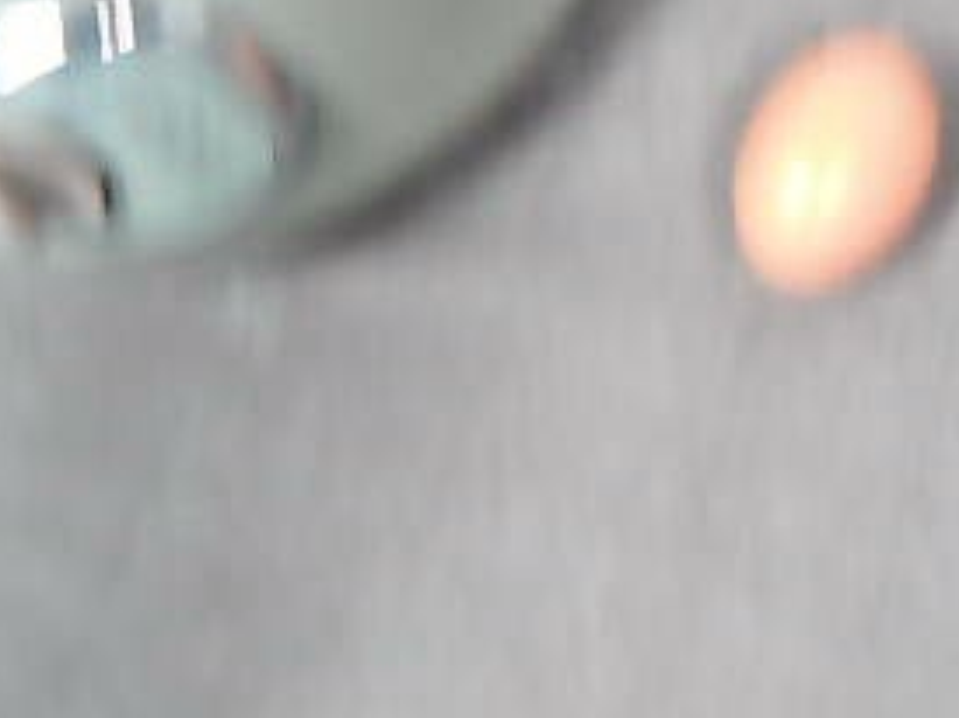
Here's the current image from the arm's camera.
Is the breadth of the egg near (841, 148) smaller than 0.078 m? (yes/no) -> Yes.
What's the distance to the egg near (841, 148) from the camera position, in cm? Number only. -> 35
